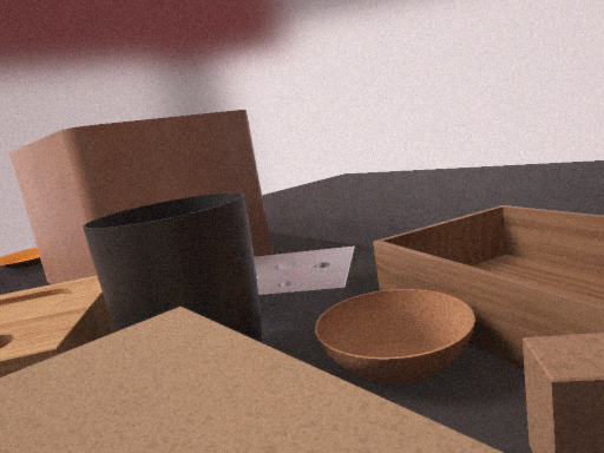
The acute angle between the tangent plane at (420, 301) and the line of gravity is 25 deg.
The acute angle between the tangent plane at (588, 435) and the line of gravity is 0 deg.
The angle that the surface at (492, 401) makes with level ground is 0 deg.
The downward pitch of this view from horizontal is 12 deg.
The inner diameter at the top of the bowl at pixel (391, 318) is 9.2 centimetres.
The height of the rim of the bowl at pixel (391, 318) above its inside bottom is 2.9 centimetres.
